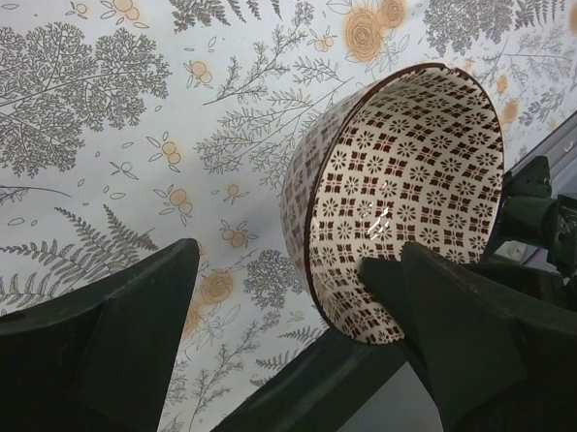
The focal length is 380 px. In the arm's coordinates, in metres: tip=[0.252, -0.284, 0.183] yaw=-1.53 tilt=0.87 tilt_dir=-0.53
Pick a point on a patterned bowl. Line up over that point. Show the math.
Patterned bowl: pixel (400, 165)
Spot straight below the gripper: (185, 194)
Gap right in the image: about 0.075 m
Gap up in the image: about 0.028 m
Image right, in the arm's axes = (cos(yaw), sin(yaw)) = (cos(-1.53), sin(-1.53)) = (0.041, -0.999)
Image up, in the arm's axes = (-sin(yaw), cos(yaw)) = (0.999, 0.041)
Move = gap right * image right + gap up * image up = 0.075 * (0.041, -0.999) + 0.028 * (0.999, 0.041) = (0.031, -0.074) m
Target = tip + move = (0.252, -0.284) + (0.031, -0.074) = (0.283, -0.358) m
Length of the move = sqrt(0.031^2 + (-0.074)^2) = 0.080 m
Already lined up (within 0.02 m)? 0.080 >= 0.02, so no
